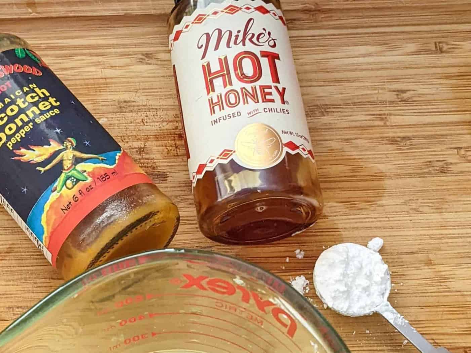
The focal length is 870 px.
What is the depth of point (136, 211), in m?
0.401
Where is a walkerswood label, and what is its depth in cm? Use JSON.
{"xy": [35, 146], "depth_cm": 40.2}
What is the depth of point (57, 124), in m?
0.406
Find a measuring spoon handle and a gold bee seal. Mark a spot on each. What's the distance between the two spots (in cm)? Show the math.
Measuring spoon handle: at (405, 328), depth ≈ 41.3 cm
Gold bee seal: at (259, 146), depth ≈ 40.2 cm
Offset across the image ≈ 11.1 cm
Depth offset = 41.3 − 40.2 = 1.1 cm
Straight-line distance = √(offset across the image² + depth offset²) = √(11.1² + 1.1²) = 11.2 cm
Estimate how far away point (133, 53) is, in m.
0.468
